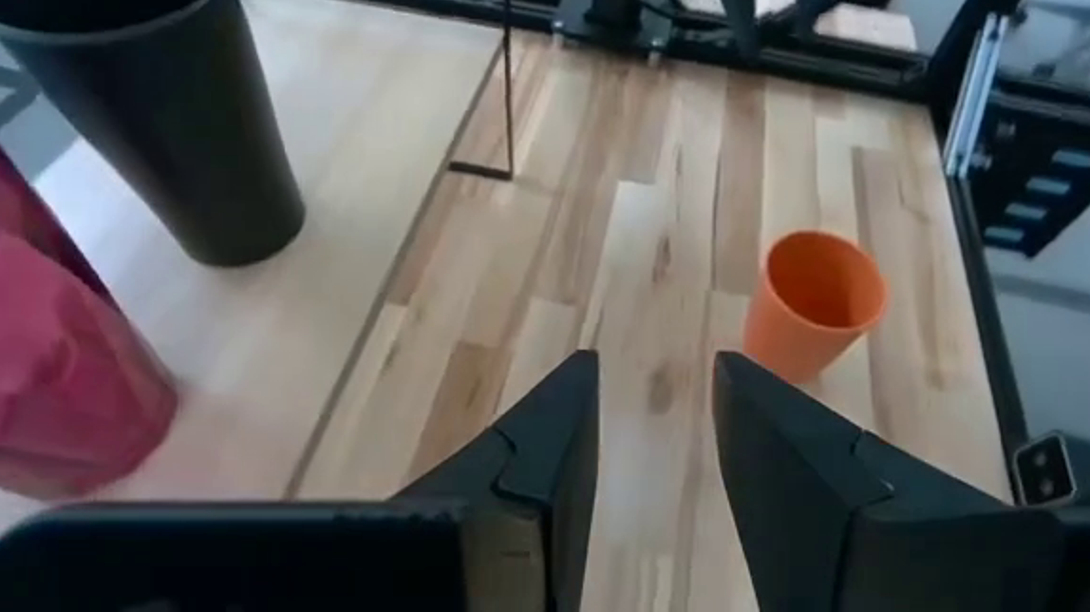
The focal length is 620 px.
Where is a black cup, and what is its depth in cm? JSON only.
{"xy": [76, 6], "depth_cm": 23.1}
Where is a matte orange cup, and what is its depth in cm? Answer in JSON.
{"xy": [819, 301], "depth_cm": 44.0}
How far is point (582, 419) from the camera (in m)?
0.080
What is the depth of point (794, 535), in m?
0.071
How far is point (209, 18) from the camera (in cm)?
21.2
